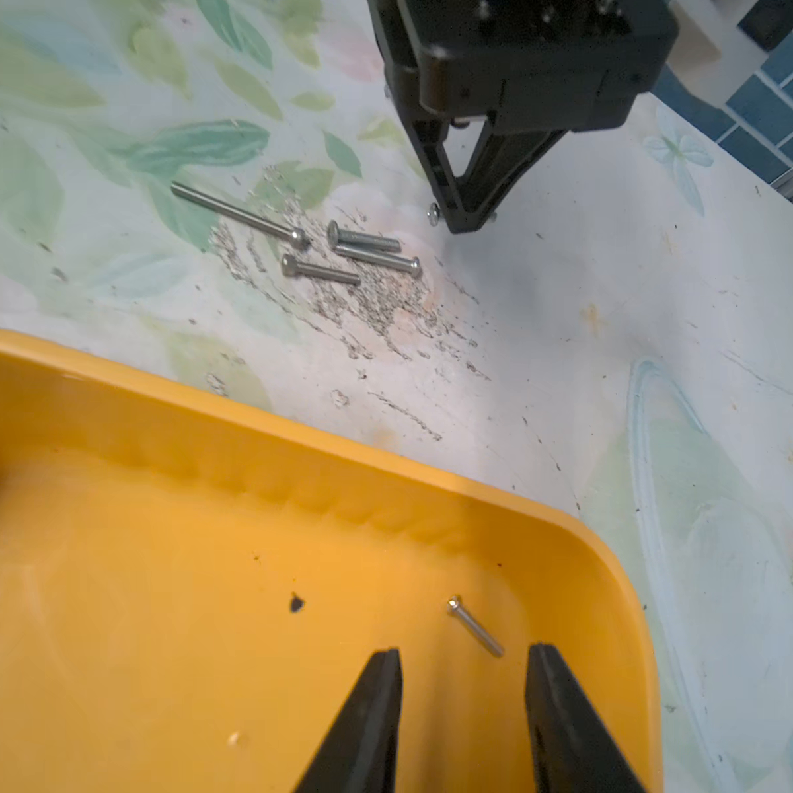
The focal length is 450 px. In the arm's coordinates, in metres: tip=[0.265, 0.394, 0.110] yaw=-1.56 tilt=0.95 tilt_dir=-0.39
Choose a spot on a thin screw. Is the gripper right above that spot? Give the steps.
Thin screw: at (268, 226)
Spot straight below the gripper: (337, 636)
Error right in the image ≈ -0.051 m
Error up in the image ≈ 0.165 m
Image right, in the arm's axes = (cos(yaw), sin(yaw)) = (cos(-1.56), sin(-1.56)) = (0.011, -1.000)
Image up, in the arm's axes = (-sin(yaw), cos(yaw)) = (1.000, 0.011)
Move = error right * image right + error up * image up = -0.051 * (0.011, -1.000) + 0.165 * (1.000, 0.011) = (0.164, 0.053) m
Target = tip + move = (0.265, 0.394) + (0.164, 0.053) = (0.429, 0.447) m
Distance to move = sqrt(0.164^2 + 0.053^2) = 0.172 m
Lined up (within 0.02 m)? 0.172 >= 0.02, so no
